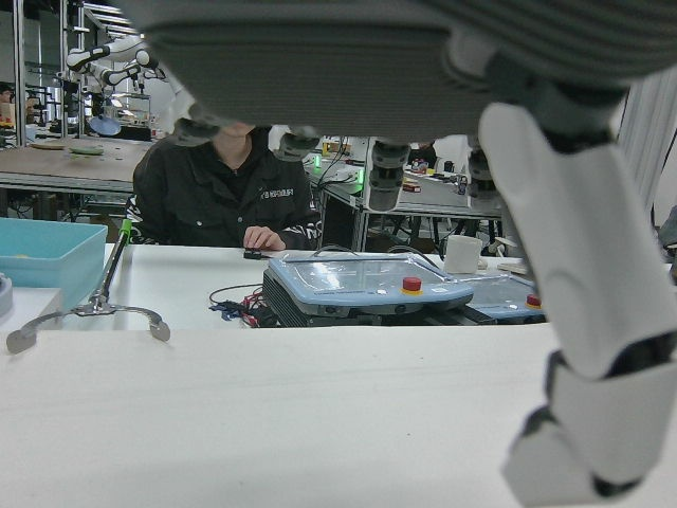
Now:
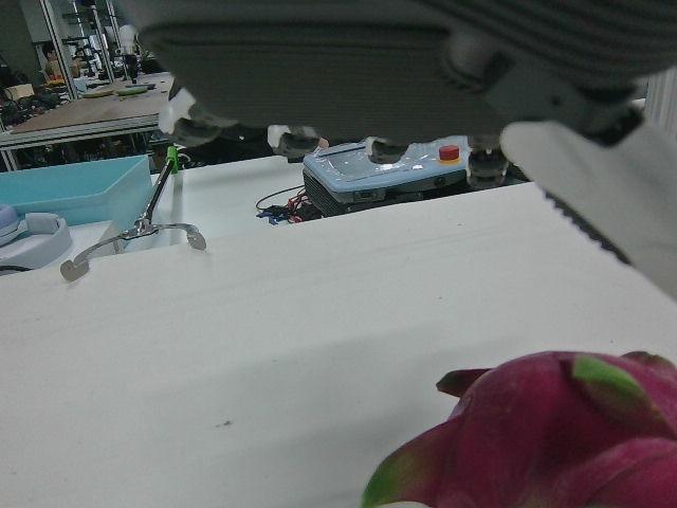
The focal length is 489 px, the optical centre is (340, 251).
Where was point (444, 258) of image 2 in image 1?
[411, 391]
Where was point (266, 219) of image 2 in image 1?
[218, 313]
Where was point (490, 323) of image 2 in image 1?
[459, 468]
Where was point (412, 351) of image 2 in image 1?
[386, 490]
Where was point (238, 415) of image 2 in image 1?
out of view
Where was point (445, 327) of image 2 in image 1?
[417, 467]
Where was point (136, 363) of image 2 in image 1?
[89, 465]
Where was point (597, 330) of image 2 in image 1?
hidden
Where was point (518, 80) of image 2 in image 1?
on the gripper
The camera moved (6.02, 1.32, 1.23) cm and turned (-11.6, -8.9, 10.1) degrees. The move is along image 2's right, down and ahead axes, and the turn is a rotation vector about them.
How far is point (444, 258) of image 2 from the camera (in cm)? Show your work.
Same point in image 1: (411, 391)
Lens distortion: small
With the camera's turn undone = (411, 391) rotated by (11.6, 8.9, -10.1) degrees = (502, 271)
Parallax in x = 502 - 444 = 58 px
Pixels from centre = 502 - 340 = 162 px
Depth = (focal length × move right - pixels from centre × move ahead) / parallax = (489 × 6.02 - 162 × 1.23) / 58 = (2943.78 - 199.26) / 58 = 2744.52 / 58 = 47.3 cm
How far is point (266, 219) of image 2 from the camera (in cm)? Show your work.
Same point in image 1: (218, 313)
Lens distortion: small
With the camera's turn undone = (218, 313) rotated by (11.6, 8.9, -10.1) degrees = (300, 227)
Parallax in x = 300 - 266 = 34 px
Pixels from centre = 300 - 340 = -40 px
Depth = (focal length × move right - pixels from centre × move ahead) / parallax = (489 × 6.02 - (-40) × 1.23) / 34 = (2943.78 - (-49.2)) / 34 = 2992.98 / 34 = 88.0 cm
